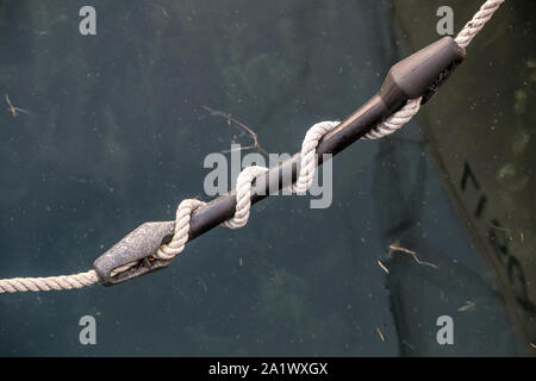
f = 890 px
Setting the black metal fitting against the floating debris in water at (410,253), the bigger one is the black metal fitting.
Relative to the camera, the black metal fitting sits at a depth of 0.923 m.
